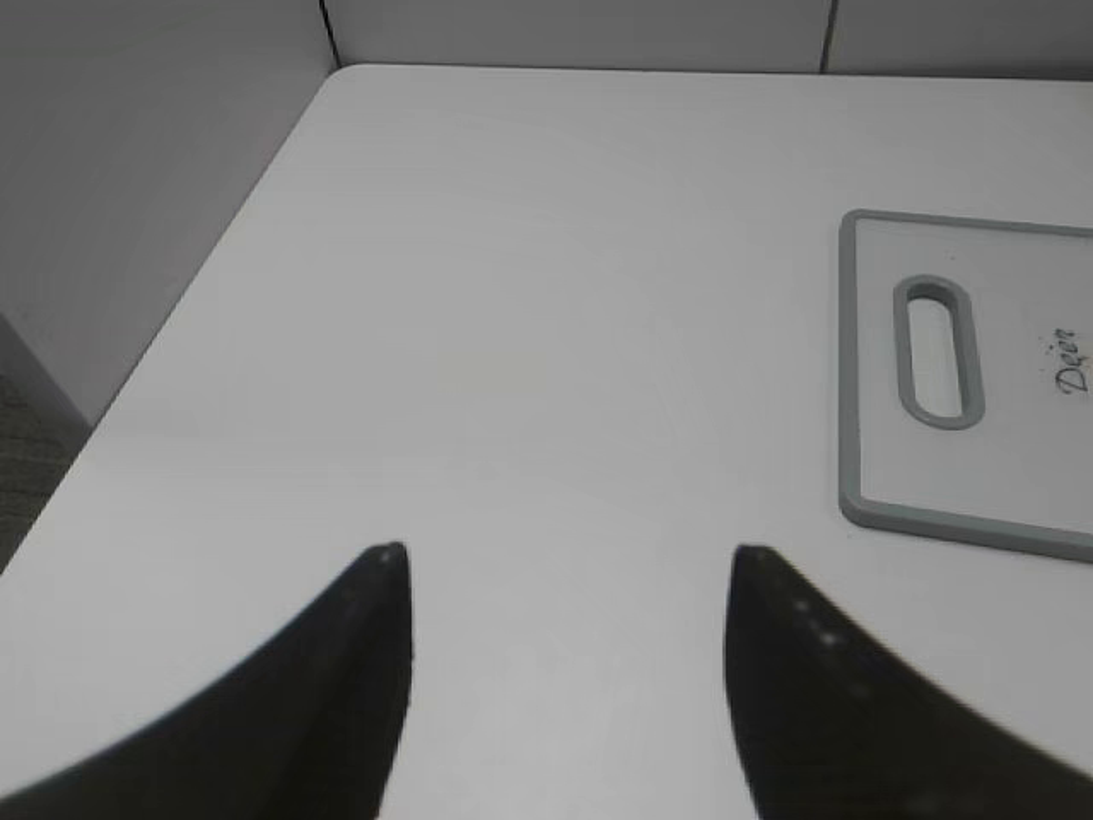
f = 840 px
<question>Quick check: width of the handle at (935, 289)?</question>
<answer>around 0.041 m</answer>
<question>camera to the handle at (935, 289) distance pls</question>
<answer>around 0.486 m</answer>
